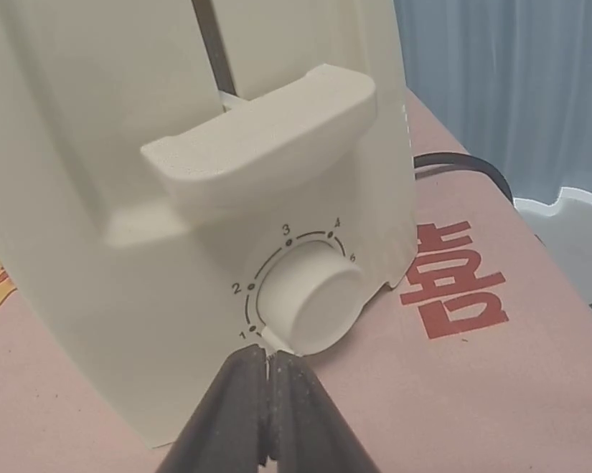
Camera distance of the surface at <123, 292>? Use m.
0.078 m.
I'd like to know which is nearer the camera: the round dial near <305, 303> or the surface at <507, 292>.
The round dial near <305, 303>.
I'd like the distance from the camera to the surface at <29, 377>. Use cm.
14.2 cm.
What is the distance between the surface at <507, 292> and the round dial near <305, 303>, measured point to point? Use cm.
9.6 cm.
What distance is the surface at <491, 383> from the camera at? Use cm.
11.8 cm.
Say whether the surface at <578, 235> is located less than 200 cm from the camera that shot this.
Yep.
